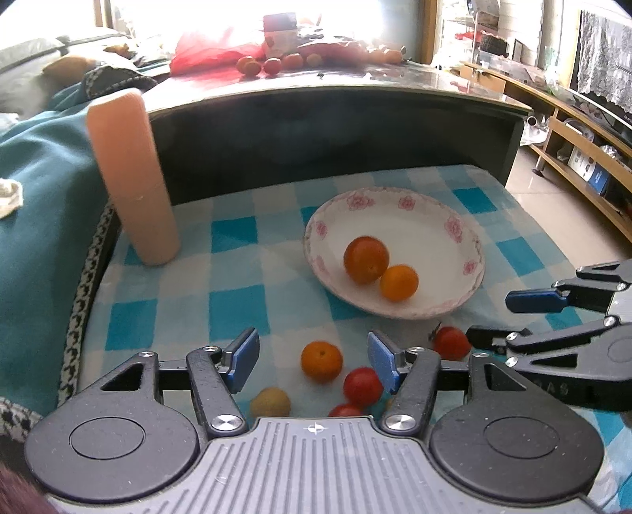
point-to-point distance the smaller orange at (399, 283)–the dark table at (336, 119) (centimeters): 22
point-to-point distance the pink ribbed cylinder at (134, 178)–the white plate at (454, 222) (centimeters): 32
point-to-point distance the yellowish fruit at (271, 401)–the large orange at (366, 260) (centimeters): 14
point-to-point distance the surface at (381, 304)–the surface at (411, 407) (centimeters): 19
